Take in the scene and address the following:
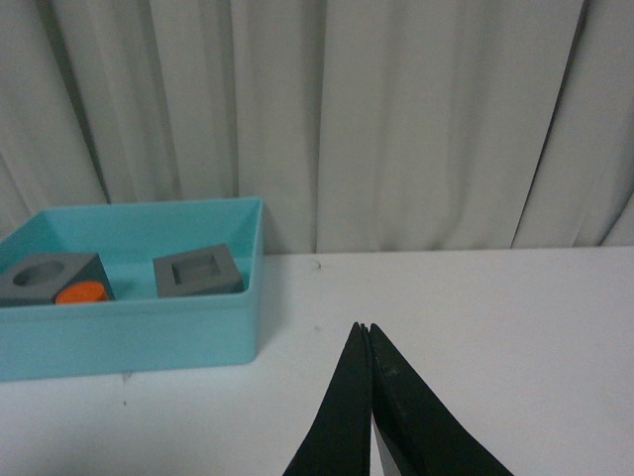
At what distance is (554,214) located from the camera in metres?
0.605

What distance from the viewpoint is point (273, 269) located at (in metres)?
0.598

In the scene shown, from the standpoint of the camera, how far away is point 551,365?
17.23 inches

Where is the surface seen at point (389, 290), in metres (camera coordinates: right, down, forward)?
(0.101, 0.066, 0.553)

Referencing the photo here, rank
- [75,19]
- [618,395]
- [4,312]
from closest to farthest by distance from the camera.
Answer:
[4,312] → [618,395] → [75,19]

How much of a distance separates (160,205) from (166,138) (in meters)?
0.096

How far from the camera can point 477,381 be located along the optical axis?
0.421 m

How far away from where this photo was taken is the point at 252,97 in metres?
0.493

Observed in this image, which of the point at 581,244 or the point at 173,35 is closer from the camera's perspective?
the point at 173,35

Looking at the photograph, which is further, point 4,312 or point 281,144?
point 281,144

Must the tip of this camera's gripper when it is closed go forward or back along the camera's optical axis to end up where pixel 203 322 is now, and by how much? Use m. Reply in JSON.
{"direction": "forward", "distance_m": 0.297}

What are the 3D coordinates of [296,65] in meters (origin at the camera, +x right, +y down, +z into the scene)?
(-0.026, -0.219, 0.486)

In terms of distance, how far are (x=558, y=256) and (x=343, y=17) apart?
48.8cm

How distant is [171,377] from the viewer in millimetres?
424

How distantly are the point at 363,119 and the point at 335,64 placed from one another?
0.251ft

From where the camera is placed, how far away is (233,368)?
1.422ft

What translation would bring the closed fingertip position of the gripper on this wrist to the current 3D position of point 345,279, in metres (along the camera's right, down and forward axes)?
(0.032, 0.030, 0.476)

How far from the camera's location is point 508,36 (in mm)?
464

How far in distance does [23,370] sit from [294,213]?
0.379 meters

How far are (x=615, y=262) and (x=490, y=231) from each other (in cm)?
19.6

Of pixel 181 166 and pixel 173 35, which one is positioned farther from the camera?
pixel 181 166

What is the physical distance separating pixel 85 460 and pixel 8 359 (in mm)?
148

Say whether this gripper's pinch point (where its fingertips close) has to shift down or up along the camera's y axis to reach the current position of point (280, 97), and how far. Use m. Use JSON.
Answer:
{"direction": "up", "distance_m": 0.208}

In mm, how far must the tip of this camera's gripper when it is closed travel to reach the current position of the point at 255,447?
308

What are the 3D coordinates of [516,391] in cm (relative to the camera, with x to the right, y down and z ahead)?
(20.8, 15.5, 40.9)

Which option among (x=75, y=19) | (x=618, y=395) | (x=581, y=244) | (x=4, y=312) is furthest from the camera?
(x=581, y=244)

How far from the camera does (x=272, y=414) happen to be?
1.257ft
